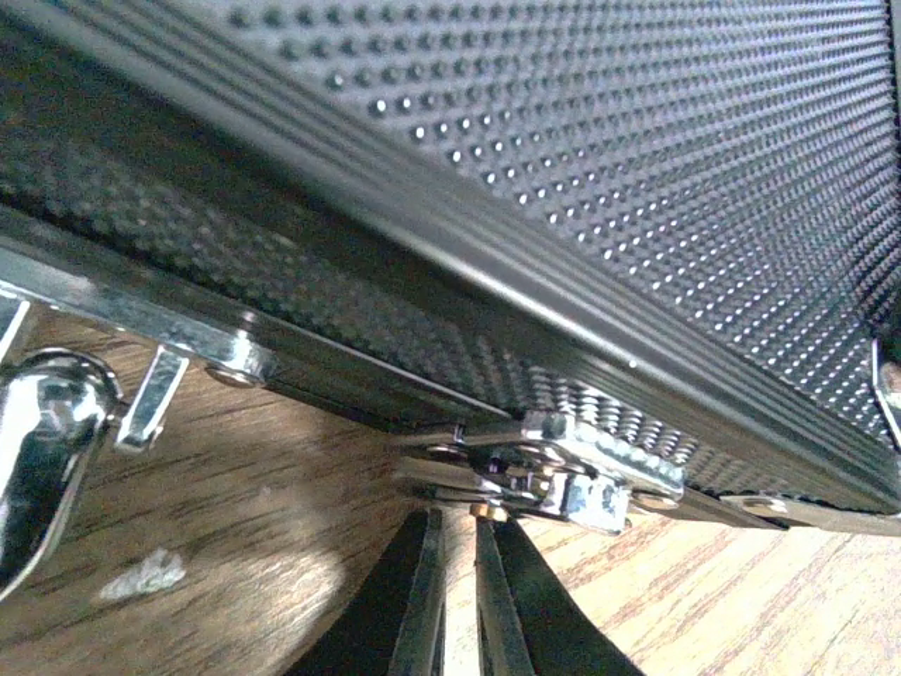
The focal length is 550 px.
**Question:** Which way, up or down in the wrist camera picture, should the jaws move so they point straight at the chrome handle?
A. down
B. up
**Answer:** B

**Question:** The gripper tips — how far from the small scrap?
A. 7.5 cm
B. 11.6 cm
C. 4.8 cm
D. 3.1 cm
**Answer:** C

**Question:** Must the end effector translate rightward to align with the chrome handle?
A. Yes
B. No
**Answer:** B

